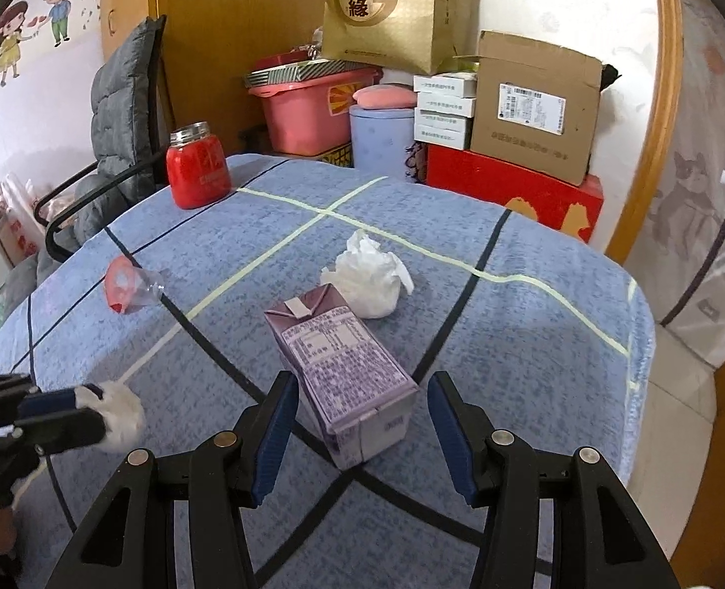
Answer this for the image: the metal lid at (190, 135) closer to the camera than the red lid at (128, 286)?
nope
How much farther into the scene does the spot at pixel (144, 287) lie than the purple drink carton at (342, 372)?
117 mm
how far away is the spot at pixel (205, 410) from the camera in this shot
150 mm
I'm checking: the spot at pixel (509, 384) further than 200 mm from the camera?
nope
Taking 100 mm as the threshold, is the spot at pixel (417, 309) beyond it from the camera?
yep
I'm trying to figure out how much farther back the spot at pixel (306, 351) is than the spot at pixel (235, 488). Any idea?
58 mm
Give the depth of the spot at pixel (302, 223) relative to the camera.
283 mm
